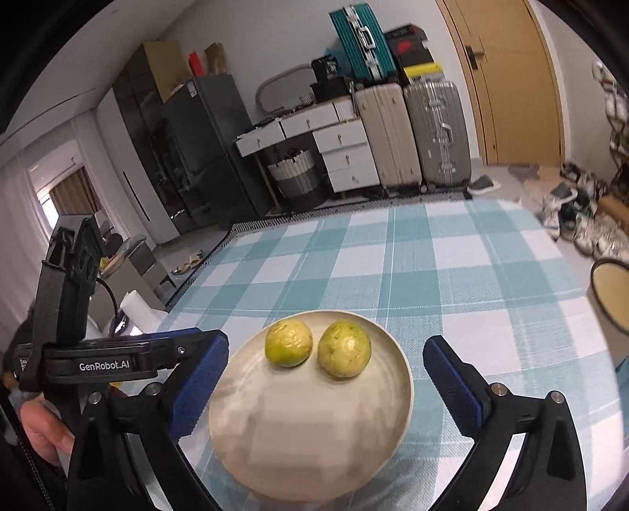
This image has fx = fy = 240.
Question: From where this photo was taken, how far away is pixel (206, 245)?
Answer: Depth: 211cm.

Question: distance camera pixel (390, 196)
Answer: Maybe 156cm.

Question: If you measured straight from pixel (474, 264) to pixel (208, 200) with a ruler, what would you get?
Answer: Estimated: 227cm.

Question: Distance of pixel (377, 265) from the lens?
Answer: The depth is 34cm.

Question: How distant is pixel (377, 265) from pixel (217, 292)?
Answer: Roughly 30cm.

Question: Between pixel (390, 196) and pixel (419, 175), how far is it?
Answer: 26cm

